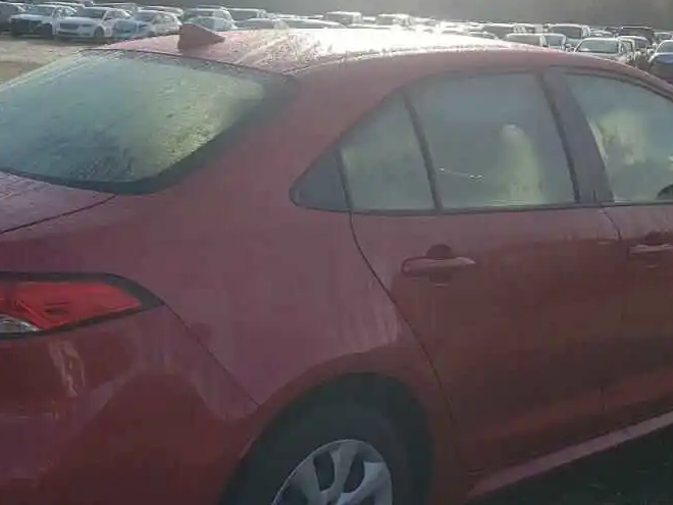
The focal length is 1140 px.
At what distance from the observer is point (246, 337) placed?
295 centimetres

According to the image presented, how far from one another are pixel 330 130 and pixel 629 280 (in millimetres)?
1388

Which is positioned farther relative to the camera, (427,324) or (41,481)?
(427,324)

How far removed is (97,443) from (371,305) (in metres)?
0.90

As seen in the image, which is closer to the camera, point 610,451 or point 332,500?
point 332,500

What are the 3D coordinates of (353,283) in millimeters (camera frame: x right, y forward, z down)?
(46, 3210, 86)

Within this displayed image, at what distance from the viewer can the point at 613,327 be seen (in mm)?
4103

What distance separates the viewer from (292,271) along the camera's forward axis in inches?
121

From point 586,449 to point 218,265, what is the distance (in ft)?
6.00

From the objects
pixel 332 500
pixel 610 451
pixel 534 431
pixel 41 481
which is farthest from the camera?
pixel 610 451

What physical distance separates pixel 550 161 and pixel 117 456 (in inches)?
76.9

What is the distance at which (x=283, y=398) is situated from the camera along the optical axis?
301 cm

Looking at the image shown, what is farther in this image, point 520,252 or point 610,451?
point 610,451

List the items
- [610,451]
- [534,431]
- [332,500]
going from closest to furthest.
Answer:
[332,500]
[534,431]
[610,451]

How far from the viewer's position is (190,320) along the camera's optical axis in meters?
2.86

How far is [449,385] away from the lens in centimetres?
351

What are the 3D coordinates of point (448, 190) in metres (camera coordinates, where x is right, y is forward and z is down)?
(0.35, 3.62, -0.20)

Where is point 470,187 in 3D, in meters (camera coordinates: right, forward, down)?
(0.43, 3.70, -0.21)

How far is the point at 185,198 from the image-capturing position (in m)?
3.00

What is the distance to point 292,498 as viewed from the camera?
3.21 metres

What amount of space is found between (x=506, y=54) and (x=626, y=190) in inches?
26.7

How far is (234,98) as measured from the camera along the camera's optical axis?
136 inches

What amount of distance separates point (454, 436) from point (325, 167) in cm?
95
